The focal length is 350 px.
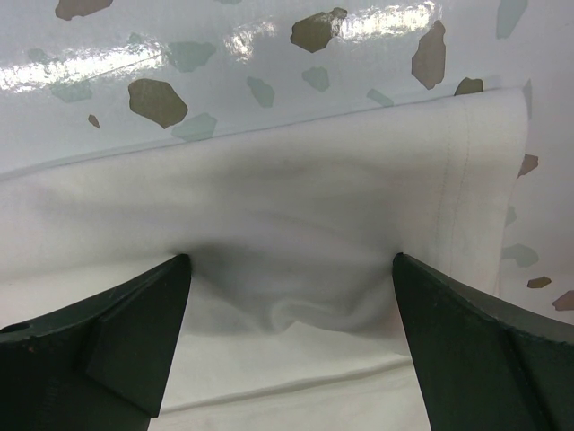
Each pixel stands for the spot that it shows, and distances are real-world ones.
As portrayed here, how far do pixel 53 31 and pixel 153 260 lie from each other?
0.089 metres

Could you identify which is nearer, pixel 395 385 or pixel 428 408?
pixel 428 408

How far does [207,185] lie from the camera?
13.5cm

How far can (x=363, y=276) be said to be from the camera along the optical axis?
15.3 cm

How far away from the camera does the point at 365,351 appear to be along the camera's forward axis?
170mm

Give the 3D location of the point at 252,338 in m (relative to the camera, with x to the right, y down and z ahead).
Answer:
(-0.020, 0.056, 0.167)

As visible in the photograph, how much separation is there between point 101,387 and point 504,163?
149 millimetres

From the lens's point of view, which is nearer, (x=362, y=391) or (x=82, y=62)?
(x=82, y=62)

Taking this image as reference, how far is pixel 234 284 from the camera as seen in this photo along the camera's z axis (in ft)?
0.505

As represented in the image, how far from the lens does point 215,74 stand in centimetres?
12.3

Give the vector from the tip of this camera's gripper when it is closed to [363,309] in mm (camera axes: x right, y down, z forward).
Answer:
(33, 22, 11)

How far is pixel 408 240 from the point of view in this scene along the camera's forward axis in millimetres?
148

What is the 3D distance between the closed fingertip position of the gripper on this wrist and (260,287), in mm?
18

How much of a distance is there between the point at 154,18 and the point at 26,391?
11.1 cm

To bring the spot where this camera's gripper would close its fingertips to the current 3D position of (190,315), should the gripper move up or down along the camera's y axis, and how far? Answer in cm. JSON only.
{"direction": "down", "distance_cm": 2.5}

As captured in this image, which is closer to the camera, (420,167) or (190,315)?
(420,167)

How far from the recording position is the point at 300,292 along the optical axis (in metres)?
0.155

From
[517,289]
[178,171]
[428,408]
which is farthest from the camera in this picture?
[517,289]

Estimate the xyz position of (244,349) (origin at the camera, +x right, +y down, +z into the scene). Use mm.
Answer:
(-24, 62, 170)

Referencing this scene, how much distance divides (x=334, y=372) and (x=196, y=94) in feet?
0.462

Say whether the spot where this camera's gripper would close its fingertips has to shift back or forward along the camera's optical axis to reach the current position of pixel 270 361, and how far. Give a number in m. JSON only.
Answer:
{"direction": "forward", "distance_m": 0.023}

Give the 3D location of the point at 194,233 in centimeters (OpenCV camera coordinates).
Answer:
(-4.1, 0.5, 14.4)

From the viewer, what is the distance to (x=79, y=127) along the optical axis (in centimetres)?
12.9

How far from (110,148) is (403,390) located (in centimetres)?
17.9

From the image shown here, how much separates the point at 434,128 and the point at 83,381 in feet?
0.423

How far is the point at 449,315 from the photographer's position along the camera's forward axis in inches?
3.74

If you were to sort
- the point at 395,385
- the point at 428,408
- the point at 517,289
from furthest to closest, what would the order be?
1. the point at 395,385
2. the point at 517,289
3. the point at 428,408
